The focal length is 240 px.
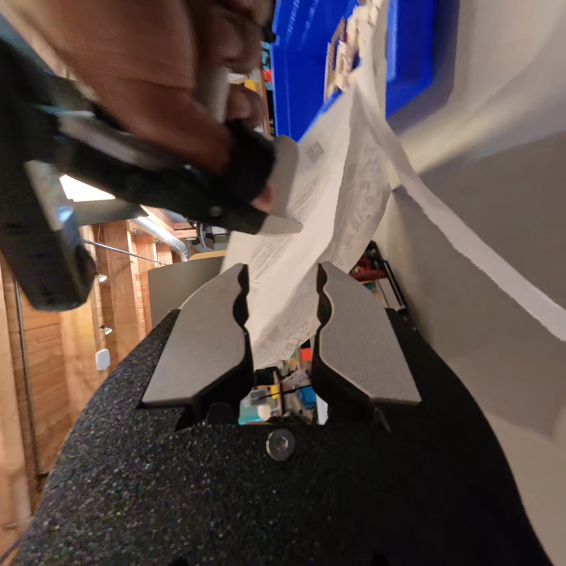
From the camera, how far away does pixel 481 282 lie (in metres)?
0.196

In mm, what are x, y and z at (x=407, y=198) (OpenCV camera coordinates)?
(141, -96, 269)

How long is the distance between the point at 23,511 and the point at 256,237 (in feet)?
11.137

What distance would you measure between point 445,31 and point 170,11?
0.820ft

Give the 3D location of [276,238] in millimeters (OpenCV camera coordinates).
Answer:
(-5, -32, 168)

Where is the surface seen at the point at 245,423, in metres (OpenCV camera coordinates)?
(-0.673, 2.491, 4.219)

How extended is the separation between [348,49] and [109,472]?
0.480 m

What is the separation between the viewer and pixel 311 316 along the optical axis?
0.166m

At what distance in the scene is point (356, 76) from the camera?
0.130 metres

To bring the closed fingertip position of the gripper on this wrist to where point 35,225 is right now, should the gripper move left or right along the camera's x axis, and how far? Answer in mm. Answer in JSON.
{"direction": "left", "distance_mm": 113}

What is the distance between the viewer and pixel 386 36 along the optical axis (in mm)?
200

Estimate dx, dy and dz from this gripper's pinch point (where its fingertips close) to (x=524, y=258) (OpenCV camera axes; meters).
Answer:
(0.167, -0.007, 0.020)

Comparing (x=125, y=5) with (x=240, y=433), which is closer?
(x=240, y=433)

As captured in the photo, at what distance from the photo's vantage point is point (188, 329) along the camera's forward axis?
83mm

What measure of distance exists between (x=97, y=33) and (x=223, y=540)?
135 mm

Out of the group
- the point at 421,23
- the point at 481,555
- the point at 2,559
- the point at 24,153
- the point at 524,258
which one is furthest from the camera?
the point at 2,559

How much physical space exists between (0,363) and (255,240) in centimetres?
295.8

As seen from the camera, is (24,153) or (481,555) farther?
(24,153)

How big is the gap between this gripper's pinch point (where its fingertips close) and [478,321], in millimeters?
182

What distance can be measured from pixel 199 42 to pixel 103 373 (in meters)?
4.205

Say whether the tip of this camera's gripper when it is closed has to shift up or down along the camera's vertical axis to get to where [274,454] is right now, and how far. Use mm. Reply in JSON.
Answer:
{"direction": "down", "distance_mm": 46}

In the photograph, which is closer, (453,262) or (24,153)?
(24,153)

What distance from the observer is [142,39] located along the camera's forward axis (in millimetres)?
79

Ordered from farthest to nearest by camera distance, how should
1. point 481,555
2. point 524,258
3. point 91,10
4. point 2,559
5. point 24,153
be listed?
point 2,559
point 524,258
point 24,153
point 91,10
point 481,555

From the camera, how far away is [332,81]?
402 millimetres

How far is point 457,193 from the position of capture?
20.8 centimetres

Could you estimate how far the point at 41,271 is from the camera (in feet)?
0.391
